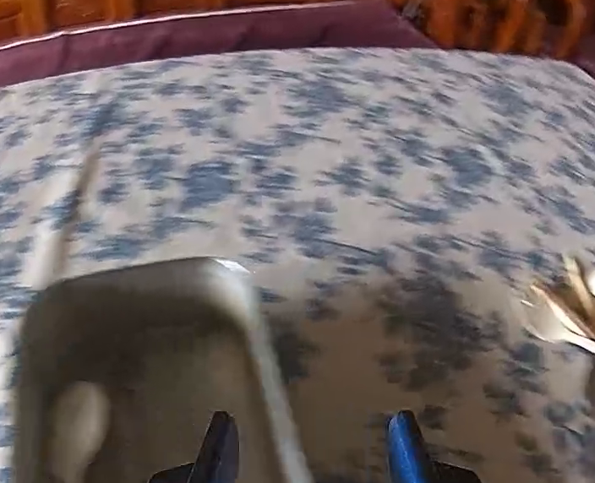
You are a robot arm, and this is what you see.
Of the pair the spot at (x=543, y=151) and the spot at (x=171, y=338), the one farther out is the spot at (x=543, y=151).
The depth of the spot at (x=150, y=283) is 27.2 cm.
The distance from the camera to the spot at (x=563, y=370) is 28.8 cm.
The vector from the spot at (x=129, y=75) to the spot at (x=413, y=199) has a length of 38.0 cm.
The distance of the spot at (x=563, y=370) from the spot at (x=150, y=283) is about 25.3 cm.
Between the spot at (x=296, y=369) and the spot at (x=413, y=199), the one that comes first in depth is the spot at (x=296, y=369).
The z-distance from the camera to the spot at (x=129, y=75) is 58.3 cm.
